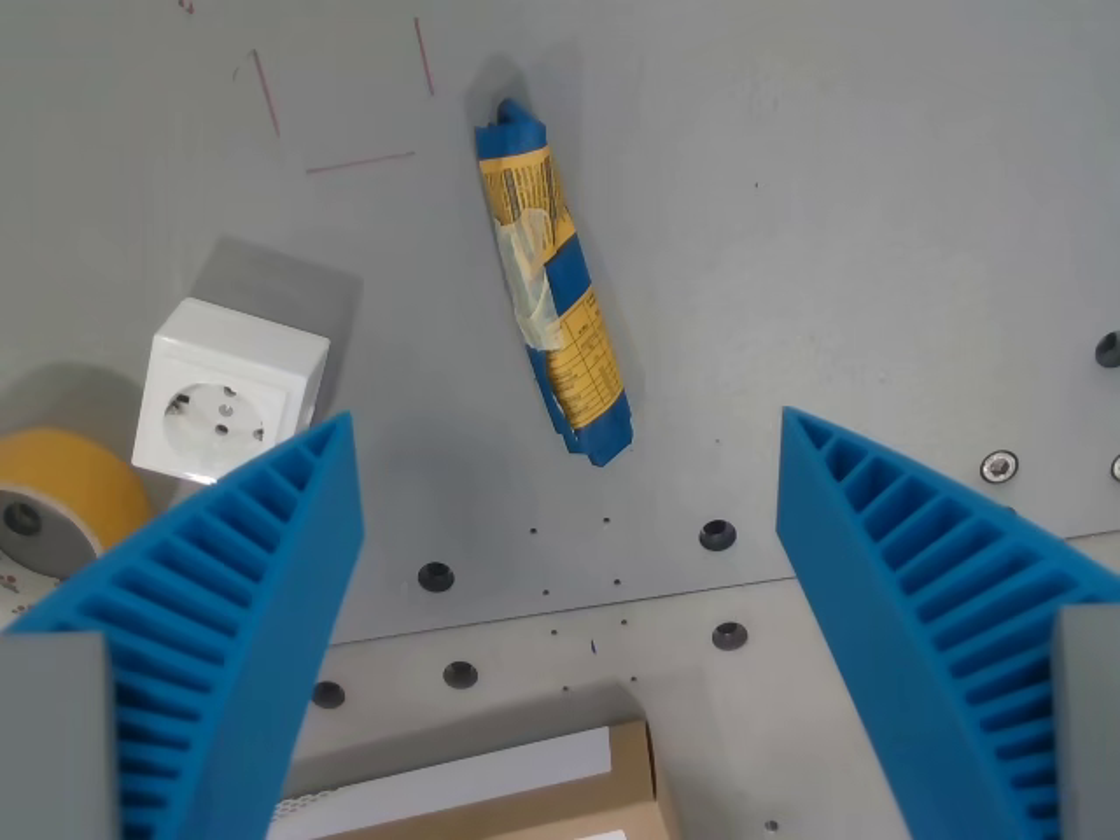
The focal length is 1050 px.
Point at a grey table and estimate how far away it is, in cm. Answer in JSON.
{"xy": [839, 210], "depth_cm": 44.8}
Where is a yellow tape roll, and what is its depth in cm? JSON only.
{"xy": [53, 499], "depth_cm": 44.7}
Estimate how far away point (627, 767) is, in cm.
53.0
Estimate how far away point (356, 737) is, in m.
0.566
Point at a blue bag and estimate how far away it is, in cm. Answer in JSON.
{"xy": [552, 287], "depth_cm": 42.9}
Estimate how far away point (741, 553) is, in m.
0.521
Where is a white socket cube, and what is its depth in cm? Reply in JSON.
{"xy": [228, 387], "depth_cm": 45.2}
